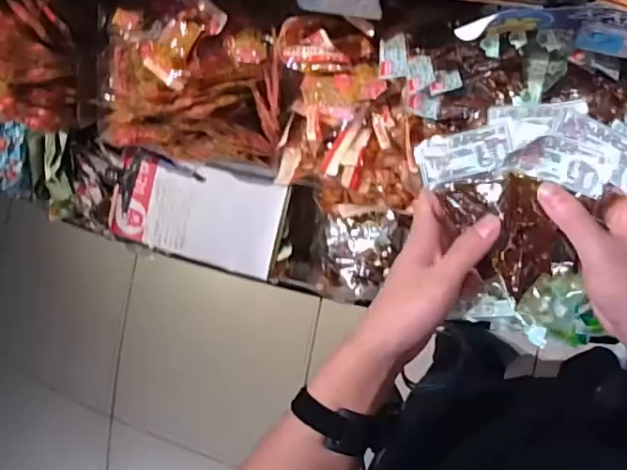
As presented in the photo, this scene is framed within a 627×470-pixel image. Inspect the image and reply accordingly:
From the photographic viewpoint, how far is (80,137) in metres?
1.020

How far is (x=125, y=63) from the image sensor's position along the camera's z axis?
0.734 m

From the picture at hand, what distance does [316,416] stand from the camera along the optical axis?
40.8 cm

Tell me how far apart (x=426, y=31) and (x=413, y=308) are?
0.337 metres

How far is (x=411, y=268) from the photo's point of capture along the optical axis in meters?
0.393

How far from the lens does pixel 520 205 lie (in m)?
0.366

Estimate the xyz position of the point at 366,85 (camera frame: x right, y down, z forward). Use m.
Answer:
(0.058, -0.166, 0.625)

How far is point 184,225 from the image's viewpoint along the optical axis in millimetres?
926

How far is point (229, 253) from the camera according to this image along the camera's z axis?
91.0 centimetres

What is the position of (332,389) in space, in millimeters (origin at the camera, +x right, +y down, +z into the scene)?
(10, 111, 406)

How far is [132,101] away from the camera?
0.738 metres

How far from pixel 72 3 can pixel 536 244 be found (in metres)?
0.694

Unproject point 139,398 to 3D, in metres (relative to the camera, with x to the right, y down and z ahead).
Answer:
(-0.620, 0.590, 1.921)

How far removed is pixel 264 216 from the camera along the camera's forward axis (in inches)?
35.83
